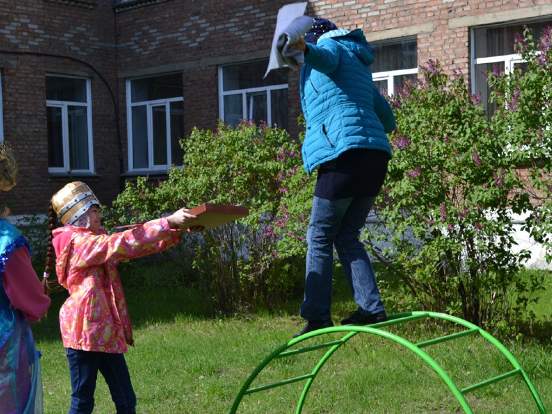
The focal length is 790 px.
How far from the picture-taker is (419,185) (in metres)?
6.67

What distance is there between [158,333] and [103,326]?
456 centimetres

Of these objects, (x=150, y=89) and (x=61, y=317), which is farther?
(x=150, y=89)

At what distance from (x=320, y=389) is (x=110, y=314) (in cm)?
243

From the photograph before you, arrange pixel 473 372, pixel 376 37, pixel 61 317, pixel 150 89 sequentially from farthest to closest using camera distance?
pixel 150 89, pixel 376 37, pixel 473 372, pixel 61 317

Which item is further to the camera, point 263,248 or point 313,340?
point 263,248

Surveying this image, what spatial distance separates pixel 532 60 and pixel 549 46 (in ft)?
0.59

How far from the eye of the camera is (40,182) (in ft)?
50.1

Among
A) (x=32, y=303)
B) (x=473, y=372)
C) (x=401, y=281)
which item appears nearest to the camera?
(x=32, y=303)

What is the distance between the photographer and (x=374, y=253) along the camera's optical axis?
7220 millimetres

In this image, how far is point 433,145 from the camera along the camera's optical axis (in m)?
6.73

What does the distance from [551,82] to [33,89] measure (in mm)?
11170

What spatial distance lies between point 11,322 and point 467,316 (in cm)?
477

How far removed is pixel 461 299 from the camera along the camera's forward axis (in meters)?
6.98

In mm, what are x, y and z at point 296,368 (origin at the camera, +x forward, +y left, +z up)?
(6537, -167, -1341)

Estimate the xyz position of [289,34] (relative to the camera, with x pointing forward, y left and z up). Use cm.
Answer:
(359, -6, 79)

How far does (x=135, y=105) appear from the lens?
1668cm

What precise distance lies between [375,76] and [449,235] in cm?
678

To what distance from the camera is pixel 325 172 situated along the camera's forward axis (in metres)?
4.19

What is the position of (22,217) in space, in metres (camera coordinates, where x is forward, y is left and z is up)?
(14.31, 4.56, -0.19)

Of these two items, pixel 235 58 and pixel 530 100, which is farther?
pixel 235 58

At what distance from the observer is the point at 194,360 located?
6.94 meters

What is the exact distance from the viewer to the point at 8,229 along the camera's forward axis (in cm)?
315
